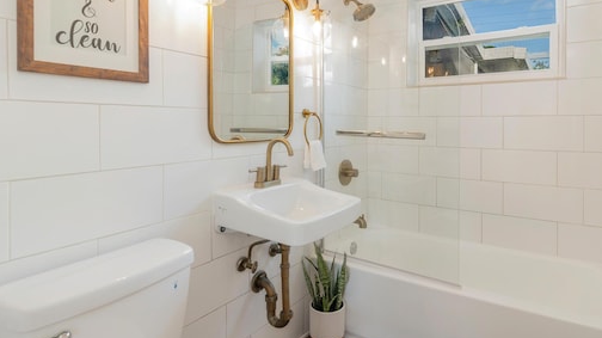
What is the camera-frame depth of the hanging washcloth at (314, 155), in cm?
185.1
